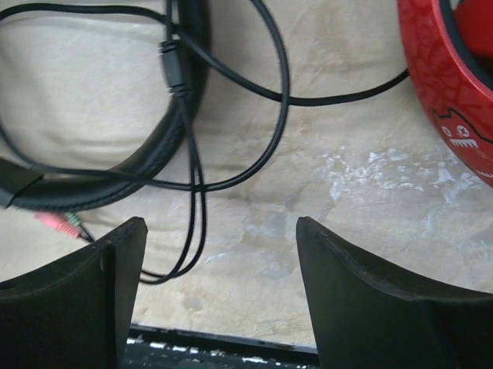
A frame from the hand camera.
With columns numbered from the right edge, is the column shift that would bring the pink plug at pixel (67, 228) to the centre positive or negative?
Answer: negative
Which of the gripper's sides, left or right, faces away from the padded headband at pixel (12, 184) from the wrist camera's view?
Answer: right
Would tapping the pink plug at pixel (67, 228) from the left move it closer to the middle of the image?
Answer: yes
